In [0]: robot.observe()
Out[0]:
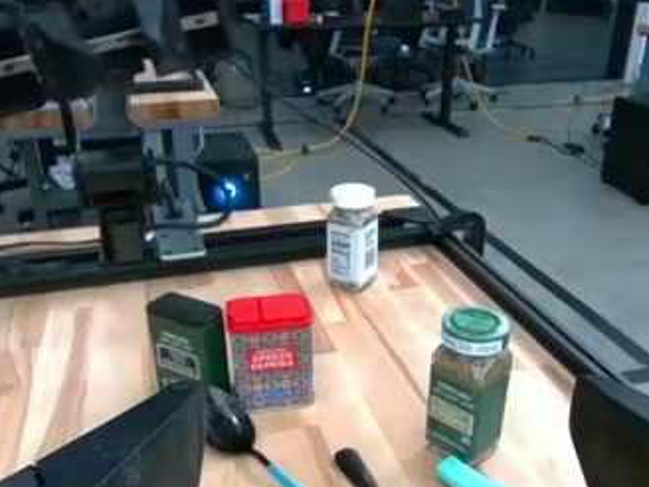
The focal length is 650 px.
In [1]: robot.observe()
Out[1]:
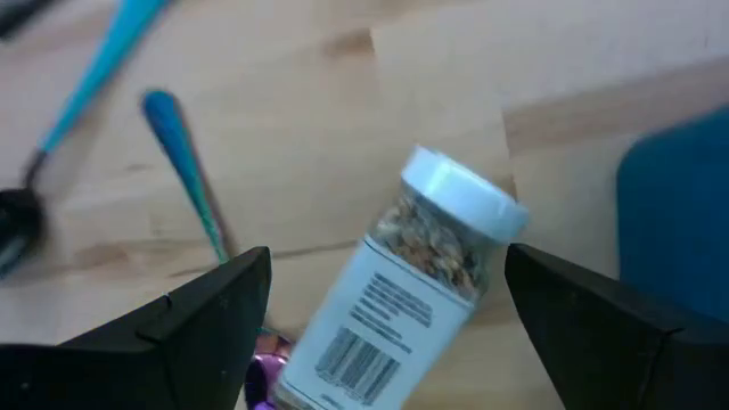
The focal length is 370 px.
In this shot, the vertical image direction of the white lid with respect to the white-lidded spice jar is up.
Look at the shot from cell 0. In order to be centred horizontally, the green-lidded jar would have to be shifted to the left.
